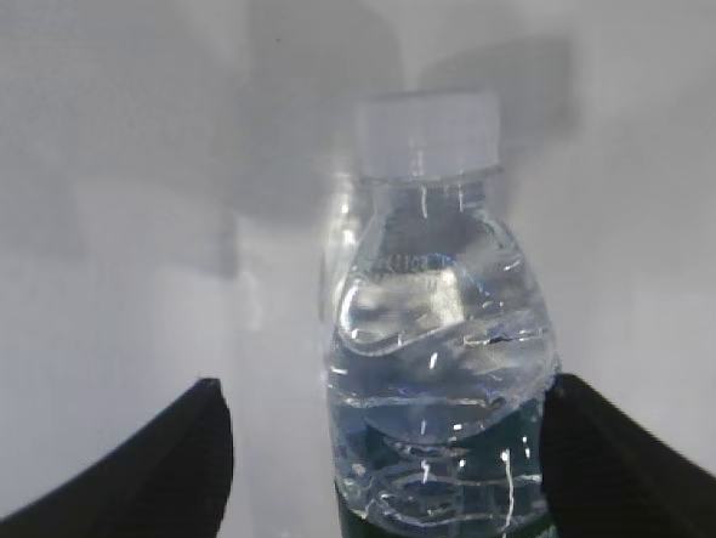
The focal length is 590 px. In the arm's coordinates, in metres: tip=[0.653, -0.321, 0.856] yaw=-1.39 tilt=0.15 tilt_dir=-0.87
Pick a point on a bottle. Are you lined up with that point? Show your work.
Bottle: pixel (437, 329)
Going straight down, the gripper lands at: (375, 357)
Gap right in the picture ≈ 0.014 m
Gap up in the picture ≈ 0.007 m
Picture right, in the arm's axes = (cos(yaw), sin(yaw)) = (cos(-1.39), sin(-1.39)) = (0.180, -0.984)
Picture up, in the arm's axes = (-sin(yaw), cos(yaw)) = (0.984, 0.180)
Move = gap right * picture right + gap up * picture up = 0.014 * (0.180, -0.984) + 0.007 * (0.984, 0.180) = (0.009, -0.013) m
New position = tip + move = (0.653, -0.321) + (0.009, -0.013) = (0.662, -0.334) m
Distance to move = sqrt(0.009^2 + (-0.013)^2) = 0.016 m
Lined up (within 0.02 m)? 0.016 < 0.02, so yes
